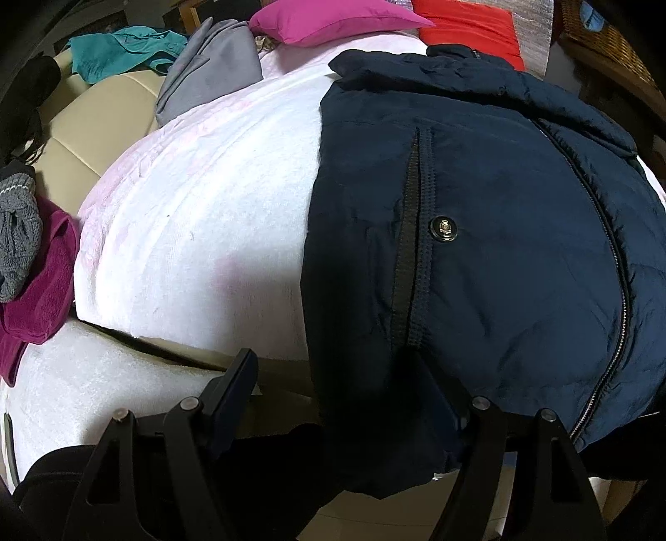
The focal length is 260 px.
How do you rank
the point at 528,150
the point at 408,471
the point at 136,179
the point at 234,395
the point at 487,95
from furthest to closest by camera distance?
the point at 136,179, the point at 487,95, the point at 528,150, the point at 408,471, the point at 234,395

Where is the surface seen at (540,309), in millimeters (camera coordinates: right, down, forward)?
(112, 13, 103)

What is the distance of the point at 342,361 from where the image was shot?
0.13 metres

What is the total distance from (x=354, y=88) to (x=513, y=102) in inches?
7.35

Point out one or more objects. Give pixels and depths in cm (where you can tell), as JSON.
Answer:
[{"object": "magenta pillow", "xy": [333, 21]}, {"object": "beige sofa", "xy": [96, 121]}, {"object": "wicker basket", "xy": [612, 37]}, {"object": "teal garment", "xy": [124, 50]}, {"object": "red cushion", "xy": [465, 29]}, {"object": "navy puffer jacket", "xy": [478, 232], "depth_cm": 11.7}]

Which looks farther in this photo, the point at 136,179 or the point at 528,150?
the point at 136,179

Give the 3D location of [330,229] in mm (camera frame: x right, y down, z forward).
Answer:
(-1, -31, 140)

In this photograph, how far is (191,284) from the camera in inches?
6.73

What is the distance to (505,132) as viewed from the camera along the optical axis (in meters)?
0.15

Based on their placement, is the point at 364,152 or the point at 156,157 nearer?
the point at 364,152

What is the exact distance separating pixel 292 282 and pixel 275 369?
5.7 centimetres

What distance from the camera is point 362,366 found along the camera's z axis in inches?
4.84

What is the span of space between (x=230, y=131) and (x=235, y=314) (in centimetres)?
22.4

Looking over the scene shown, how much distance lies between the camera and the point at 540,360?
0.336 ft

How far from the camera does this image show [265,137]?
0.700 ft

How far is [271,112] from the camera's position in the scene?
247 mm

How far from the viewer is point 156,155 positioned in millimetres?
271

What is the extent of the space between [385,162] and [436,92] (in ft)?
0.51
